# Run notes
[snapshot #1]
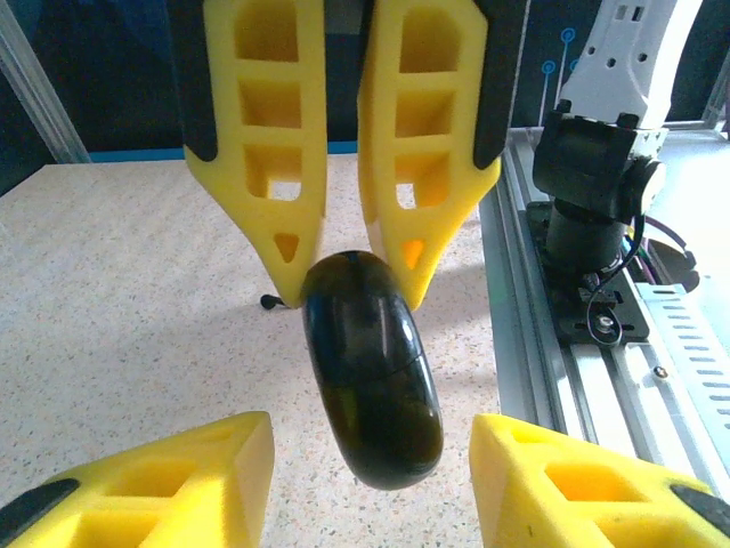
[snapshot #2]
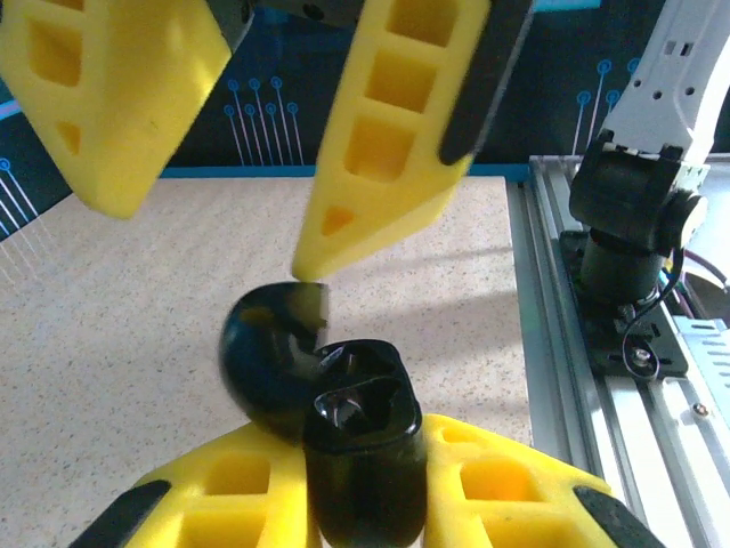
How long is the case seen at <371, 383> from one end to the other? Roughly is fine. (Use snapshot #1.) 4 centimeters.
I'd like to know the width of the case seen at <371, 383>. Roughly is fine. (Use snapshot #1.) 2 centimeters.
